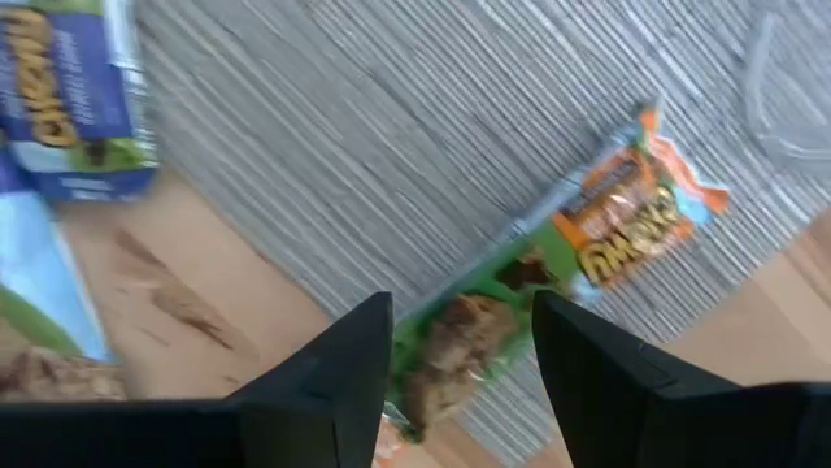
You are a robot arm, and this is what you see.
To tow the purple bar at [59, 104] over to the green-and-orange bar at [571, 247], which way should the robot drag it, left or right?

right

Sweeping your eyes across the image from left to right, which do you reach first, the purple bar at [59, 104] or the green-and-orange bar at [571, 247]?

the purple bar

